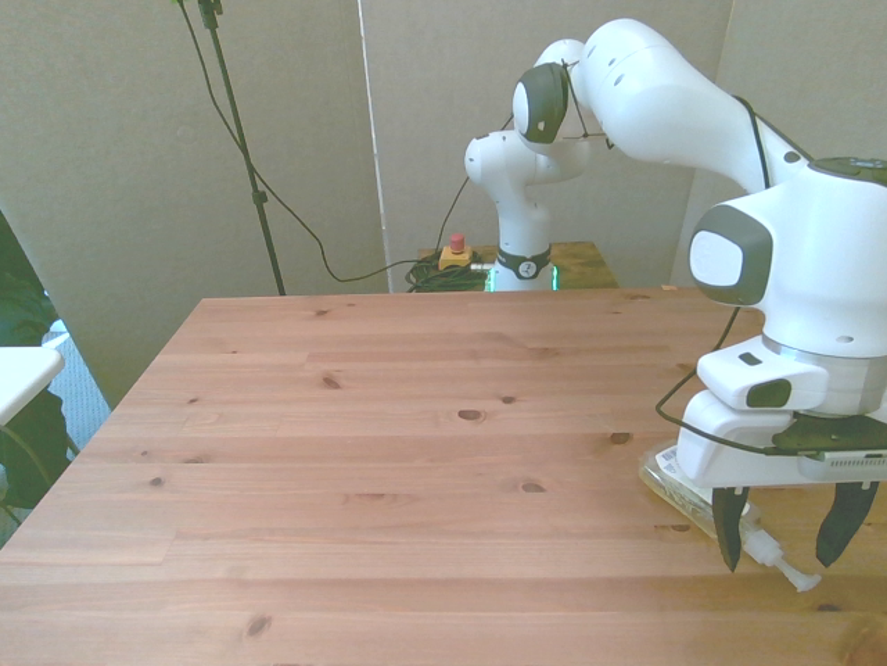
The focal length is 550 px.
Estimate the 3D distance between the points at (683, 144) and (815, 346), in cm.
28.8
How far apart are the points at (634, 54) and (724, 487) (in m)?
0.456
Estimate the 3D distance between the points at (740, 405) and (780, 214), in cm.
14.8
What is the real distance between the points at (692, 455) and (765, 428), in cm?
6.0
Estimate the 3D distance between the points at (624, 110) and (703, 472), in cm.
38.4
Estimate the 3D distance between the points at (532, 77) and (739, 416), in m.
0.516
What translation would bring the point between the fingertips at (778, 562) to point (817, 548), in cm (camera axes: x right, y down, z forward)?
3.9, -1.0, 0.6
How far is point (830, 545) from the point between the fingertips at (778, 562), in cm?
4.6
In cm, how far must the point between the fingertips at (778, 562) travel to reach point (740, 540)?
5.8
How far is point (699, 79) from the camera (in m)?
0.572
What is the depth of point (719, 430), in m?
0.424
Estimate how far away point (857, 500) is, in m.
0.461
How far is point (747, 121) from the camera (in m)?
0.562
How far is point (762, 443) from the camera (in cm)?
43.6
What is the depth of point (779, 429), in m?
0.434
